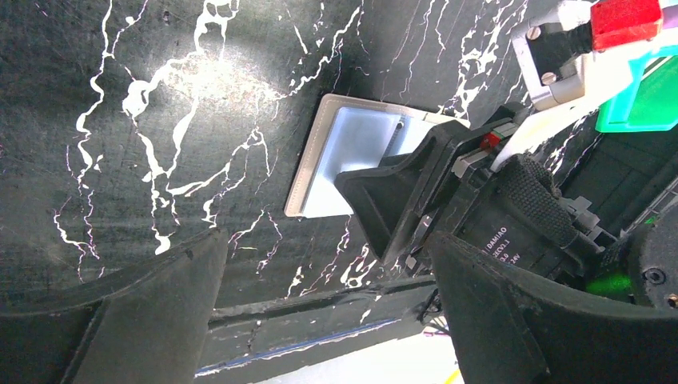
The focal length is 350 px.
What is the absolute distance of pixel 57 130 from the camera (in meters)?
0.172

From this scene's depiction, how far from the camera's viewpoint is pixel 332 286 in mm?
385

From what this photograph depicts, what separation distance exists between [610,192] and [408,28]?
0.451 m

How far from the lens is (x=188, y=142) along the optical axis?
208mm

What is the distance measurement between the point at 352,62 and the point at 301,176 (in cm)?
8.9

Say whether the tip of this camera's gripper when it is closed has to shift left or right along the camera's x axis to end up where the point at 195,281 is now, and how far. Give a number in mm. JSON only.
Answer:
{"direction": "left", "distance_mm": 45}

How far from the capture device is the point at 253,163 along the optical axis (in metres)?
0.240

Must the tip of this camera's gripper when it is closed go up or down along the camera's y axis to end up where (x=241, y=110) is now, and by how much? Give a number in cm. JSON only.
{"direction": "up", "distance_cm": 7.0}

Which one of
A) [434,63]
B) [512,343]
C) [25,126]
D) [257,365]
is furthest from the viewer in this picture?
[257,365]

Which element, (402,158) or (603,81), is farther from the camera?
(402,158)

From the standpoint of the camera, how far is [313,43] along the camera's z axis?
0.211 metres

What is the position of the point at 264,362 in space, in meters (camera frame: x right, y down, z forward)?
(-0.081, 0.198, 0.407)

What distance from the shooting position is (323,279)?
1.210 feet

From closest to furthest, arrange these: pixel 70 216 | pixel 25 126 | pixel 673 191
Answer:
pixel 25 126
pixel 70 216
pixel 673 191

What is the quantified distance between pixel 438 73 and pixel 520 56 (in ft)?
0.430

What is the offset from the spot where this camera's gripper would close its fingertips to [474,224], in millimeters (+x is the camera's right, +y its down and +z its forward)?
(77, -2, 33)

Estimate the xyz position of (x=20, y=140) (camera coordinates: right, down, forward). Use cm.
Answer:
(-15.3, -2.7, 16.7)

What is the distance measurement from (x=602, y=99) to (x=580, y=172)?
0.475 m

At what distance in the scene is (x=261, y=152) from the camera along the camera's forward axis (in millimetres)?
238

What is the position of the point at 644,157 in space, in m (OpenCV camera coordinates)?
(0.425, -0.052, 0.466)

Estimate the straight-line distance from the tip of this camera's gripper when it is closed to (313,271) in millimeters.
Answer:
210

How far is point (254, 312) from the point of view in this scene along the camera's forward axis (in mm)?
348

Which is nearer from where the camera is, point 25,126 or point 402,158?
point 25,126

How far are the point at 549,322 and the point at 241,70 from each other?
189 mm

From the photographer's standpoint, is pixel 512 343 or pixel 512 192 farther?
pixel 512 192

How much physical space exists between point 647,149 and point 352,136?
1.502 ft

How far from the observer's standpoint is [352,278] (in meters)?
0.397
